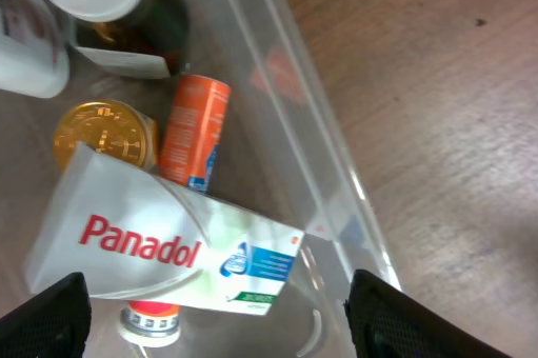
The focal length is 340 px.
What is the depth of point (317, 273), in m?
0.211
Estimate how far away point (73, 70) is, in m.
0.196
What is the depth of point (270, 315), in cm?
21.1
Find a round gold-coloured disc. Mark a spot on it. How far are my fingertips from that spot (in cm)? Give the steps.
Where the fingertips would meet: at (219, 289), depth ~ 9.5 cm
Round gold-coloured disc: at (102, 124), depth ~ 14.3 cm
Ahead = object depth - fingertip depth = 14.3 - 9.5 = 4.8 cm
Right of the fingertips ~ -4.9 cm
Down from the fingertips ~ -5.2 cm
Distance = sqrt(ahead**2 + right**2 + down**2) = sqrt(4.8**2 + (-4.9)**2 + (-5.2)**2) = 8.6 cm
